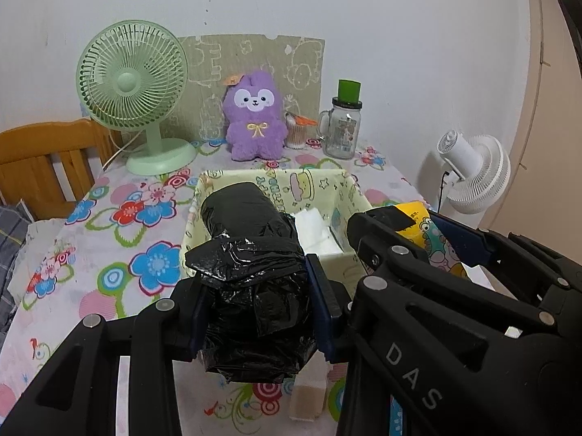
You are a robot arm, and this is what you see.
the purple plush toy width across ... 12.4 cm
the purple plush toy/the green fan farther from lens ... the purple plush toy
